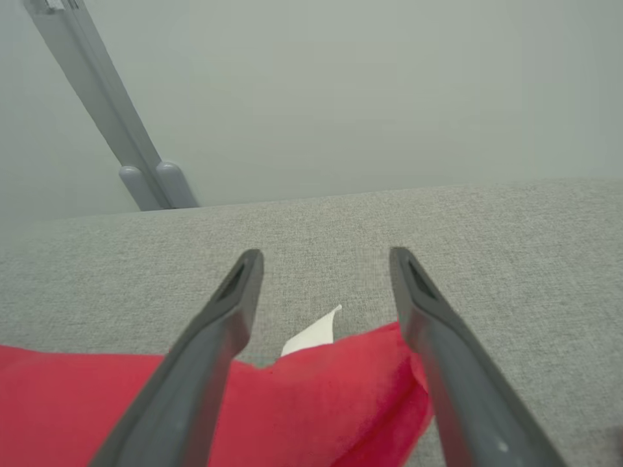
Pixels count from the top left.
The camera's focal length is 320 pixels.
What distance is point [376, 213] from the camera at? 0.254 m
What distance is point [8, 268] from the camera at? 0.243 m
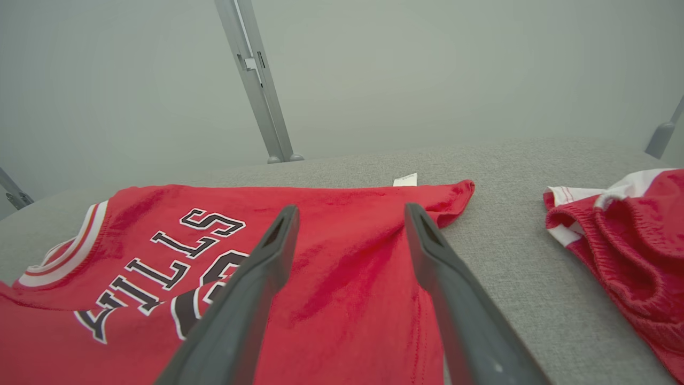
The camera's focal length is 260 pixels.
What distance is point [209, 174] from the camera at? 0.434 m
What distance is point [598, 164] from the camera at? 0.298 m
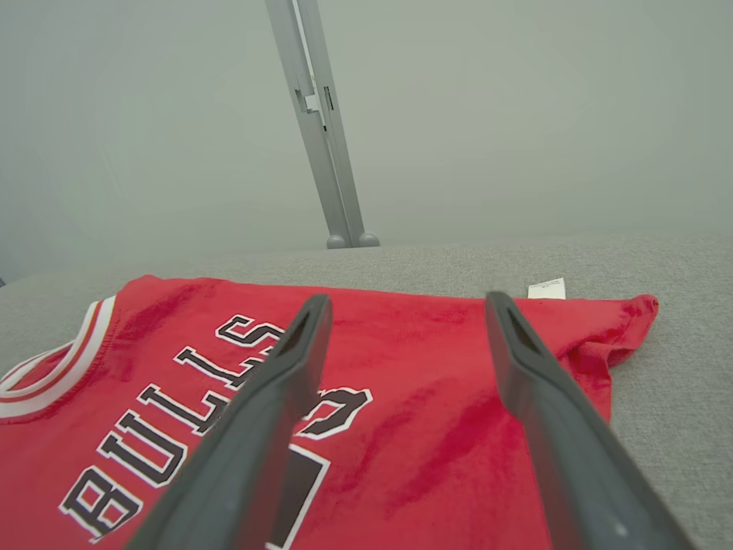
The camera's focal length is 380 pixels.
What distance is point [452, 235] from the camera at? 0.708 m
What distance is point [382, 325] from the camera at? 0.267 m
